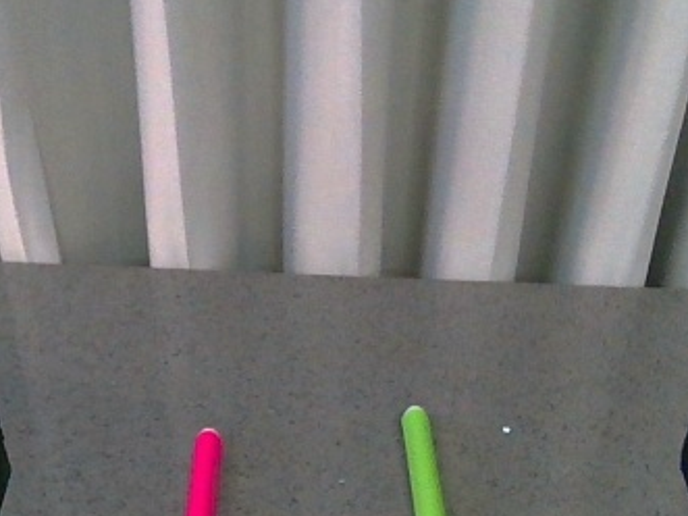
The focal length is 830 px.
Operator: Estimate the vertical offset, in the gripper's own frame, from the end-effector axis to the pink pen seen at (208, 452). (Unit: m)
Robot: Down 0.259 meters
Operator: Looking at the image, how far left or right of the fingertips is the pink pen seen at (208, 452) (m)?
Robot: Left 0.038 meters
Operator: Robot self-check: advance 0.1 meters in gripper direction; still short of the pink pen seen at (208, 452)? Yes or no?
Robot: Yes
